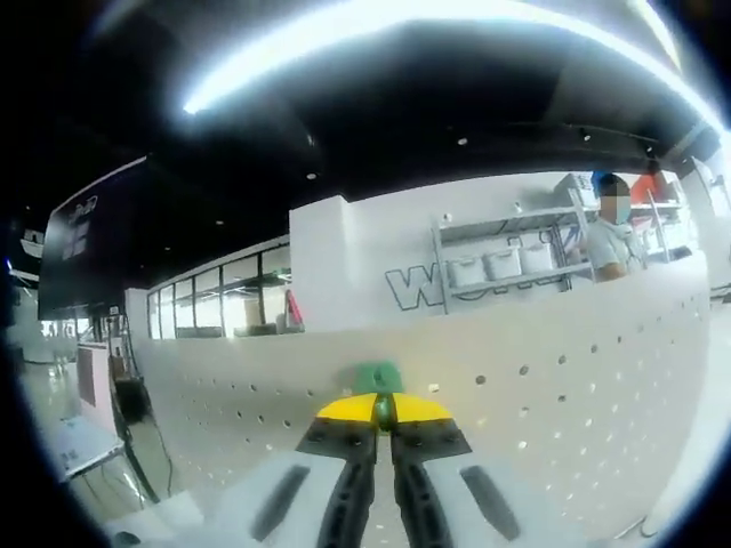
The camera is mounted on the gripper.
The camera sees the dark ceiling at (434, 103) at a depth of 165 cm.
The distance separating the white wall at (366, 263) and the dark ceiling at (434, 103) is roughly 185 cm.
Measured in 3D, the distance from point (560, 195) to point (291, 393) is 304 cm.
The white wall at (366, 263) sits 275 cm from the camera.
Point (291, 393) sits 14 cm from the camera.
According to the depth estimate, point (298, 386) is 14 cm from the camera.
